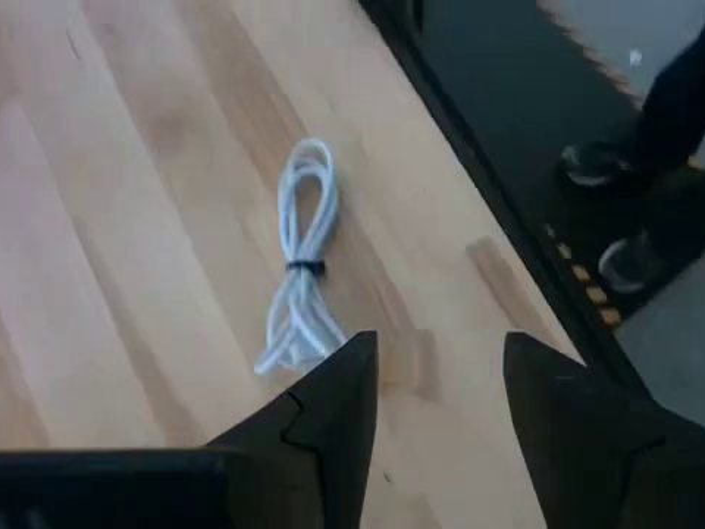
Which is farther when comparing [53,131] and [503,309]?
[53,131]

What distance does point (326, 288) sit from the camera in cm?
23.2

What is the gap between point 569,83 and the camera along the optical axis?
109.2 centimetres

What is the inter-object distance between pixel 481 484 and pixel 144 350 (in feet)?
0.541

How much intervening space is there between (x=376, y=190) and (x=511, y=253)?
2.98 inches

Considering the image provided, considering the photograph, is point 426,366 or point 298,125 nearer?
point 426,366

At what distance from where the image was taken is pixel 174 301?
23.2cm

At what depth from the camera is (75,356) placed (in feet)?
0.744

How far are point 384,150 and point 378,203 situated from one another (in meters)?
0.030

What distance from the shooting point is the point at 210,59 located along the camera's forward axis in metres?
0.264

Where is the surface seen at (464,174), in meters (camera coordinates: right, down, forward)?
(0.059, -0.047, 0.245)

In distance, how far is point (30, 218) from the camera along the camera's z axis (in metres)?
0.244

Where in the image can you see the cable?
(304, 268)

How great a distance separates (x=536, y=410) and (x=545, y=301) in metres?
0.158

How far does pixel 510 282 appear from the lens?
0.230 metres

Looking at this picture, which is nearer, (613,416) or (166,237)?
(613,416)

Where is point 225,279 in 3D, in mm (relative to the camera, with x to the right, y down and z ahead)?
(-60, 7, 234)

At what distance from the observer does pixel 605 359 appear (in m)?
0.220
